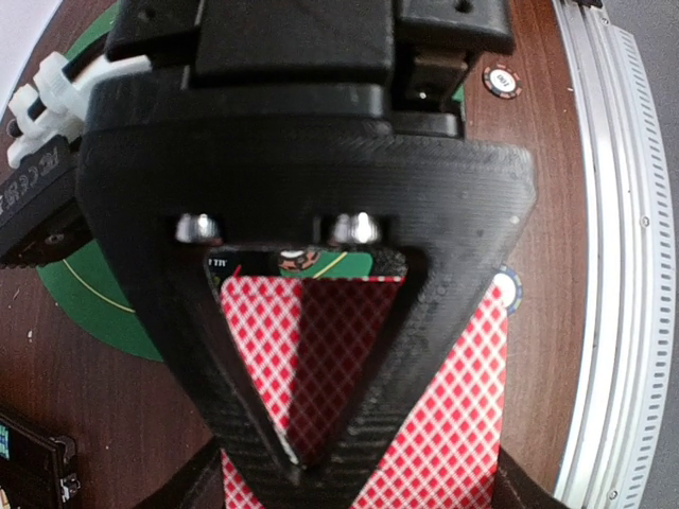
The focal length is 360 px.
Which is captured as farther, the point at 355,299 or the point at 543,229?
the point at 543,229

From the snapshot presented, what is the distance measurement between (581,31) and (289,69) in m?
0.468

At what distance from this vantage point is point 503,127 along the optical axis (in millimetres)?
285

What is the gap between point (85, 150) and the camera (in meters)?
0.042

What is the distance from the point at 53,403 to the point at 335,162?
15.24 inches

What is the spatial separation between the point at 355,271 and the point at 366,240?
21.8 centimetres

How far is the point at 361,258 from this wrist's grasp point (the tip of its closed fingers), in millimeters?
184

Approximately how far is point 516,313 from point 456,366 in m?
0.226

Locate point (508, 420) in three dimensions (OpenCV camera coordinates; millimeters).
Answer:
(131, 127, 254)

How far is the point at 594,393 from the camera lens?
0.254 metres

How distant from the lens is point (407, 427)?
6.9cm

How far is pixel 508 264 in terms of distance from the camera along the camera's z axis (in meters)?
0.270

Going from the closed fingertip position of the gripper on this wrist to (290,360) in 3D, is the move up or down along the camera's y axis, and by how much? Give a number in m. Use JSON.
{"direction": "up", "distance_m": 0.033}

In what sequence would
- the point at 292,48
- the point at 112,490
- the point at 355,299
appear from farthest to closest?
the point at 112,490
the point at 355,299
the point at 292,48

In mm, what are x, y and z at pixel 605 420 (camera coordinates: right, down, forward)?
(237, 143, 250)

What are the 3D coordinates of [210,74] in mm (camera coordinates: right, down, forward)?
(-19, -27, 42)

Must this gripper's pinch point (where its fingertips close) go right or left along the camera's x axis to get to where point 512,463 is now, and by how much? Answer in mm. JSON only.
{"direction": "right", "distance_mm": 37}

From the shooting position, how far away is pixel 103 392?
0.255 metres

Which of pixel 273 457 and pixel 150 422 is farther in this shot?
pixel 150 422

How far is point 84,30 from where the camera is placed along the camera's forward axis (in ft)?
1.007

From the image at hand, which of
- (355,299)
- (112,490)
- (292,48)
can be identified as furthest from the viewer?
(112,490)

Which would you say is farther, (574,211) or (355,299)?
(574,211)

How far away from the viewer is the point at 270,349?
74 mm

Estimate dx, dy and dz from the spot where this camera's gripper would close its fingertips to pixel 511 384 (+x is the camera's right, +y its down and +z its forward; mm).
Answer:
(131, 43, 164)

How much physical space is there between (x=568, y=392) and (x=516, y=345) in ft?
0.236

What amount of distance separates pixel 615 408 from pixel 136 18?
0.391 m

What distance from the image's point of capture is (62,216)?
0.082 metres
